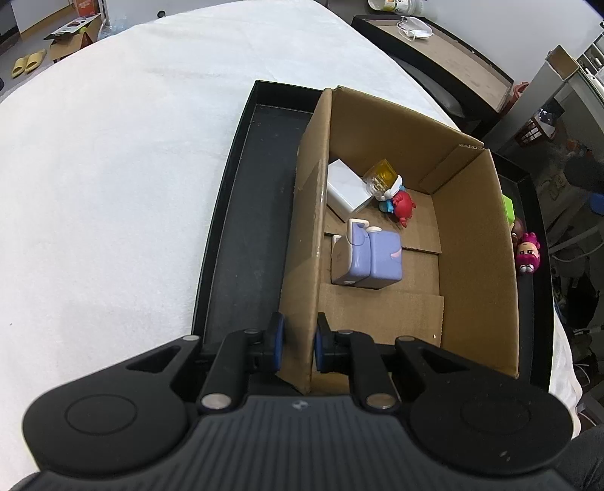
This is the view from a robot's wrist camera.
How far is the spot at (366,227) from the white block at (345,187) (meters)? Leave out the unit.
0.042
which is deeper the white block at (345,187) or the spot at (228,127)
spot at (228,127)
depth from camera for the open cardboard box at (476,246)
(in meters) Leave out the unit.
0.195
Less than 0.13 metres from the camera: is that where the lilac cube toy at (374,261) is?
No
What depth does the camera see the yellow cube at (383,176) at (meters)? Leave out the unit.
0.219
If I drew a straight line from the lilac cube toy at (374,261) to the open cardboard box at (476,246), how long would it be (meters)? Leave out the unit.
0.093
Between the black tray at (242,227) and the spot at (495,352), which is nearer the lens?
spot at (495,352)
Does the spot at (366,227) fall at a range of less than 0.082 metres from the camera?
No
